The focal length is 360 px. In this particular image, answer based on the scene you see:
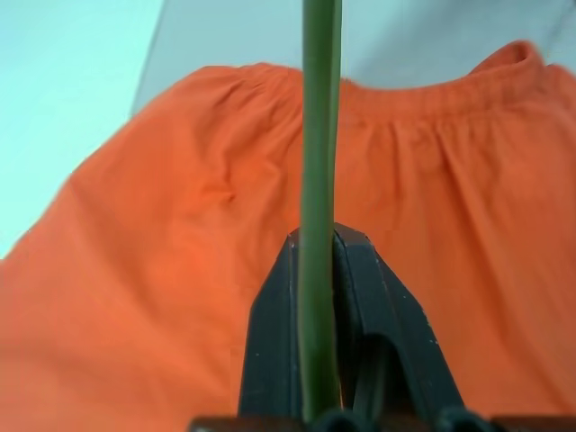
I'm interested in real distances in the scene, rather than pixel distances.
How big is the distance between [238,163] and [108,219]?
0.11m

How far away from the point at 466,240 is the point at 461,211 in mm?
18

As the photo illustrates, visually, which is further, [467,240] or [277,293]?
[467,240]

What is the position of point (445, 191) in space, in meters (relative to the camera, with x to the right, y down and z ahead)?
(0.098, -0.015, 0.220)

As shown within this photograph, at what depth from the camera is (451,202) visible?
0.22 m

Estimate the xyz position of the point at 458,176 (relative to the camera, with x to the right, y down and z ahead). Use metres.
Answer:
(0.106, -0.023, 0.219)

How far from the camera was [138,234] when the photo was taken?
27.3cm

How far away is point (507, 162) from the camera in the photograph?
0.22m

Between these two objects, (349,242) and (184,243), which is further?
(184,243)

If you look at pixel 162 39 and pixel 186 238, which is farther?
pixel 162 39

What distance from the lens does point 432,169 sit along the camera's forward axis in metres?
0.23

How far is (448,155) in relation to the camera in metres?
0.22

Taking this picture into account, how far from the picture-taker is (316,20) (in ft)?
0.21

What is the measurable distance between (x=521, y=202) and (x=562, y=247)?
0.03 m

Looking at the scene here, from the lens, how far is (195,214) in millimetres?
263

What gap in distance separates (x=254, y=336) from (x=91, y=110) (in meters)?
0.40

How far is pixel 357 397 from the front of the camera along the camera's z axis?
0.210 ft

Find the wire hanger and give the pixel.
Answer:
(321,135)
